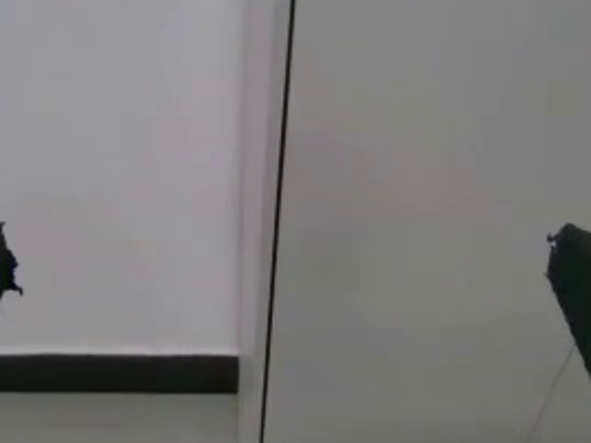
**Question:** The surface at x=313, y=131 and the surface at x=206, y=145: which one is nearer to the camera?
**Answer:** the surface at x=313, y=131

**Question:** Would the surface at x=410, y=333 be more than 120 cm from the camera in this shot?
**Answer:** no

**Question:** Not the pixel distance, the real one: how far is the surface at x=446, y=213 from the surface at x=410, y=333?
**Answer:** approx. 10.0 cm

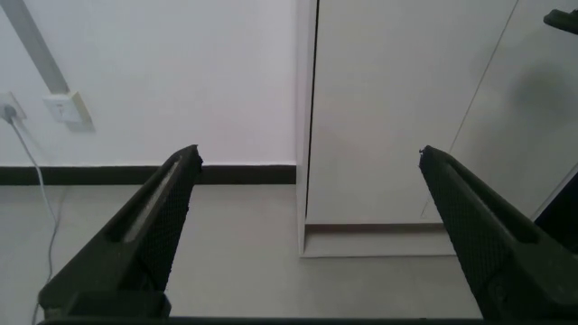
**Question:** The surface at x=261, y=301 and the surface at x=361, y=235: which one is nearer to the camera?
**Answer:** the surface at x=261, y=301

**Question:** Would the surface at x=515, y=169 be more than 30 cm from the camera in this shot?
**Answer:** yes

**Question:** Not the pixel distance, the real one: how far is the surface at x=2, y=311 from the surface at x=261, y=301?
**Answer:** approx. 47.6 cm

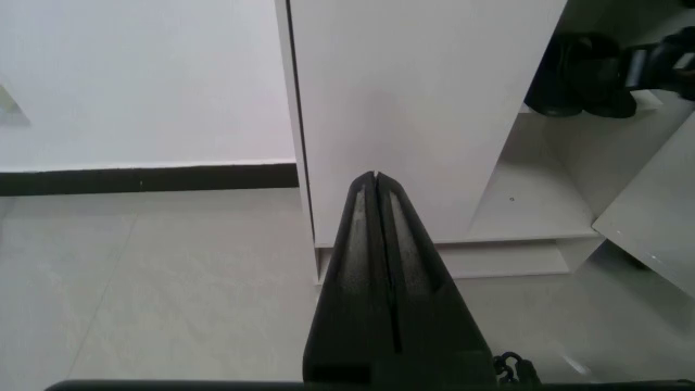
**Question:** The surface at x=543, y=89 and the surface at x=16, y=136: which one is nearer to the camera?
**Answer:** the surface at x=543, y=89

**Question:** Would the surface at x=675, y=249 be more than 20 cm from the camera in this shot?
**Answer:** yes

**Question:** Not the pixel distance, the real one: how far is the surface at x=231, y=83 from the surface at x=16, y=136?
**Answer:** approx. 39.2 cm

